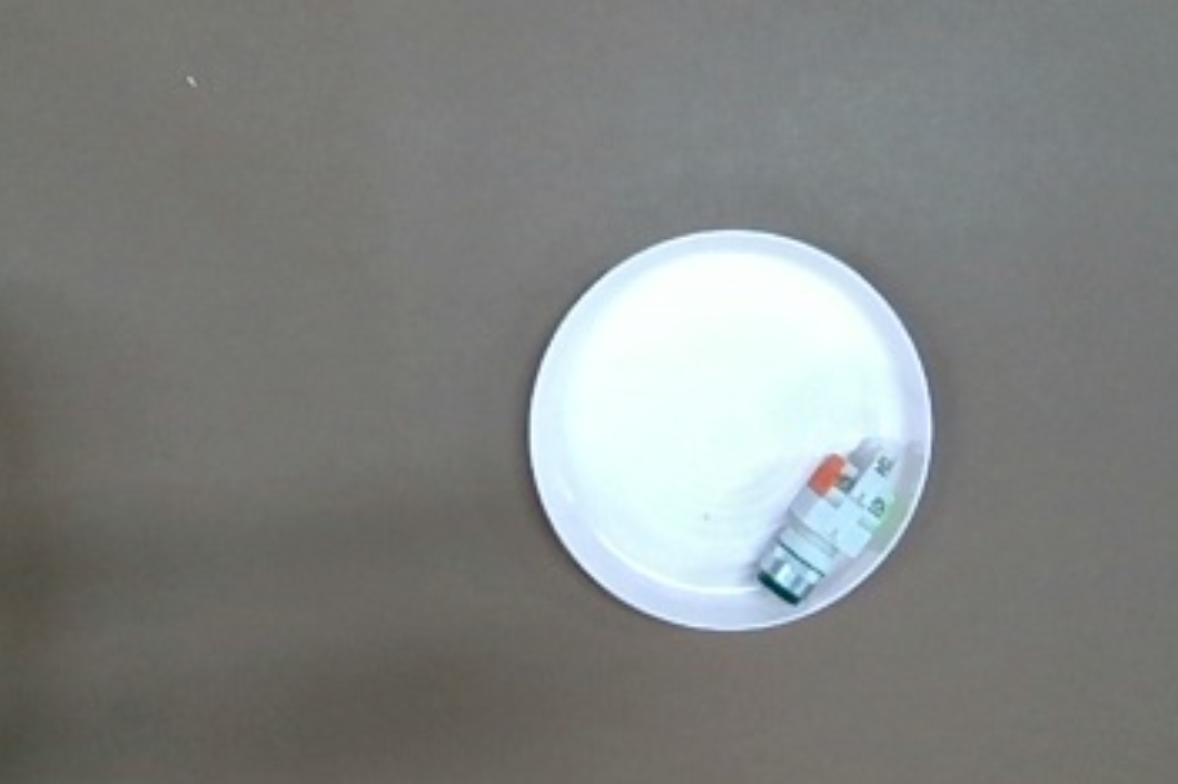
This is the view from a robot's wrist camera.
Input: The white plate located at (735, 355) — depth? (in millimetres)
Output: 603 millimeters
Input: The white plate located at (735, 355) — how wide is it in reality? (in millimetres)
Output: 185 millimeters
